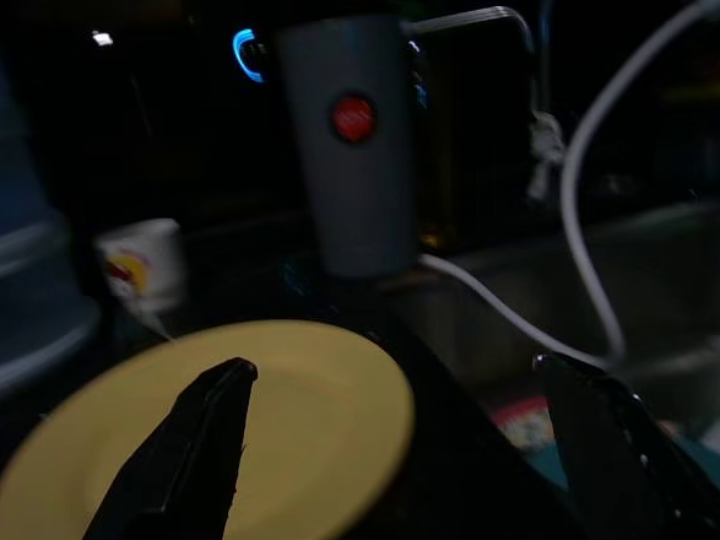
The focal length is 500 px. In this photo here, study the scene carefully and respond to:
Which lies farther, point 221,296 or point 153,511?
point 221,296

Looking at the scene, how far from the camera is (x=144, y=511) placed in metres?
0.07

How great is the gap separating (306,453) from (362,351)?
0.270 feet

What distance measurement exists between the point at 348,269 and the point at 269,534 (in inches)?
12.66

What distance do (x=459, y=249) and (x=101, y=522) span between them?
0.53 meters

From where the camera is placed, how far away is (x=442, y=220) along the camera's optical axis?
570 mm

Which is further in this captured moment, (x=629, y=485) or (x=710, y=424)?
(x=710, y=424)

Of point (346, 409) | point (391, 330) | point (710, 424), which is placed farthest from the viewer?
point (710, 424)

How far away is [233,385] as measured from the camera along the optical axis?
0.313ft

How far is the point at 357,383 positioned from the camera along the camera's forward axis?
0.30 meters

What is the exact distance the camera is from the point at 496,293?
0.56 meters

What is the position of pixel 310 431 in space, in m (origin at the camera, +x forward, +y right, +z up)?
(0.276, -0.028, -0.090)

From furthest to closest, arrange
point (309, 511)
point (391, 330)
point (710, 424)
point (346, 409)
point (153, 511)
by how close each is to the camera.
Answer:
point (710, 424)
point (391, 330)
point (346, 409)
point (309, 511)
point (153, 511)

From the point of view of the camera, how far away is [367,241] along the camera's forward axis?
1.622 feet

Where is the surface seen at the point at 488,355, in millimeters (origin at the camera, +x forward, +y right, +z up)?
(570, 149, -98)

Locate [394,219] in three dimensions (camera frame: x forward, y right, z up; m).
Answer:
(0.496, 0.034, 0.051)

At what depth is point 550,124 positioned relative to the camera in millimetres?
568

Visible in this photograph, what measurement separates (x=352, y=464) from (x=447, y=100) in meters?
0.41

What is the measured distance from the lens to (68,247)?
1.490 ft

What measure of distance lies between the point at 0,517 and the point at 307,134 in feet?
1.18

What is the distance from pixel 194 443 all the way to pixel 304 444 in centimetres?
20.1

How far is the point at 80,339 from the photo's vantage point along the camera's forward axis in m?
0.44

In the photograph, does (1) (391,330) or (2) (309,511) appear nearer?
(2) (309,511)
